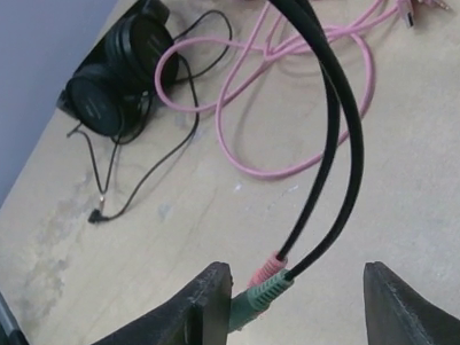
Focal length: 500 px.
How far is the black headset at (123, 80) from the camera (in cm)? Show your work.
True size ~ 14.0 cm
Edge pixels: (89, 129), (169, 14)
Size in the image = sqrt((169 - 89)**2 + (129 - 14)**2) = 140 px
Distance from the camera = focal length * true size / size in the image = 500 * 14.0 / 140 = 50.0 cm
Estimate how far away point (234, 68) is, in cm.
38.9
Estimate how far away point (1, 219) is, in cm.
63.3
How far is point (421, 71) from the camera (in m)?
0.305
